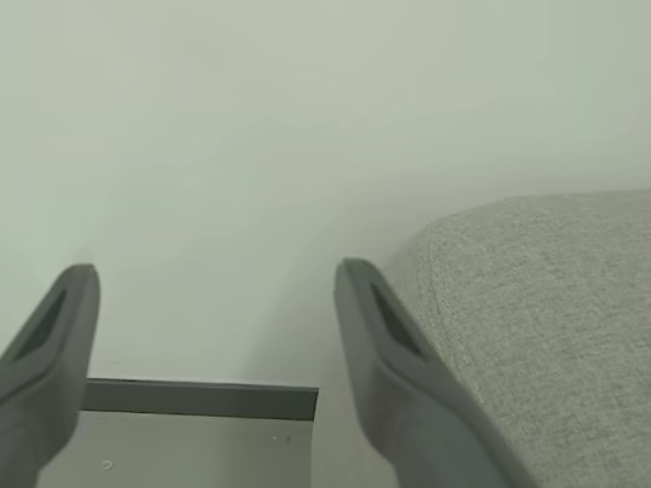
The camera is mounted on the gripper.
Q1. What's the distance from my viewpoint to the spot at pixel (25,486)?
A1. 2.7 inches

Q2. Is the spot at pixel (304,196) at a shallower depth than the spot at pixel (278,387)? Write 1 for yes and 0 for no.
A2. 1

Q3. How far is the spot at pixel (219,233) from the spot at pixel (332,152)?
A3. 4.0 inches

Q4. does the spot at pixel (214,201) sit further than 30 inches away from the lens
Write 1 for yes and 0 for no.
A4. 0

Q5. which one is more distant the spot at pixel (219,233) or the spot at pixel (132,406)
A5. the spot at pixel (132,406)

Q6. Depth to the spot at pixel (332,152), please.
A6. 16.1 inches

Q7. Roughly how far is the spot at pixel (214,201) from the spot at pixel (278,387) in the actual scene?
A7. 8.3 inches

